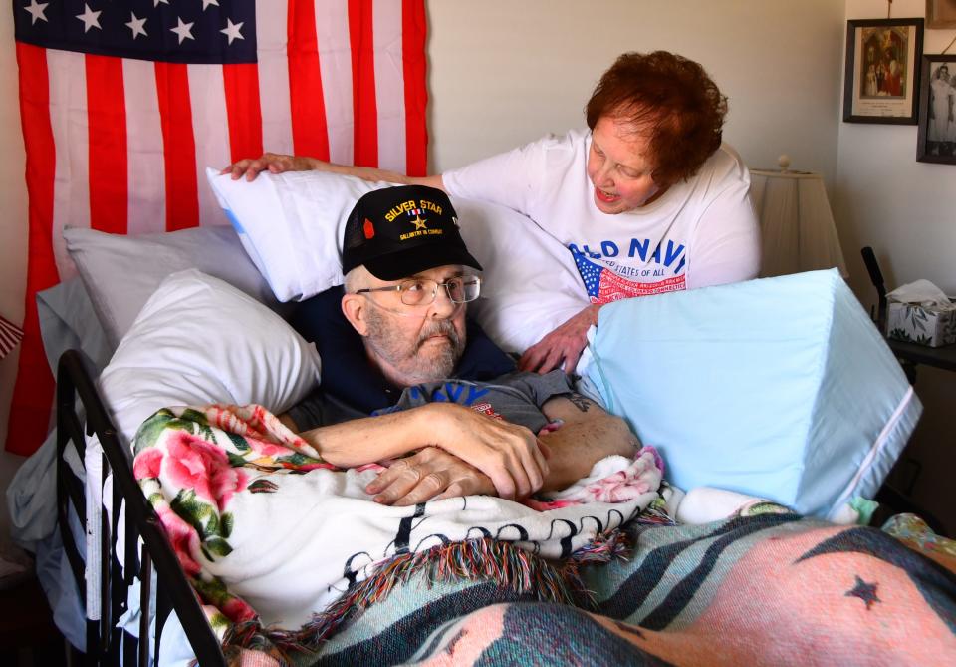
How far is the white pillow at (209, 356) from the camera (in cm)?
147.3
